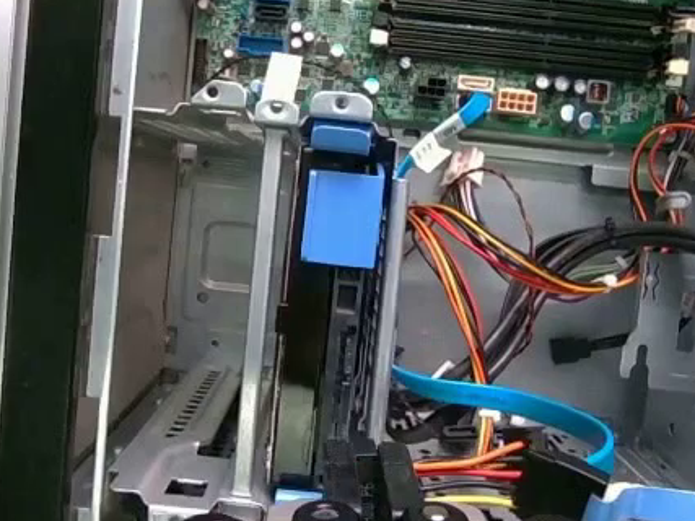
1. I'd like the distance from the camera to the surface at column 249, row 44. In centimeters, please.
31 cm.
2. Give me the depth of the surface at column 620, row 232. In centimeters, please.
28 cm.
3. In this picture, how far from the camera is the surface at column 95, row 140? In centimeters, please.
16 cm.
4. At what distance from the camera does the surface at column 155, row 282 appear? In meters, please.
0.30 m.
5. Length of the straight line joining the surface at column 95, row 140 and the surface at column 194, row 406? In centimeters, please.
14 cm.
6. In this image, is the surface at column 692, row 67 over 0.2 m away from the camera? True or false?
True.
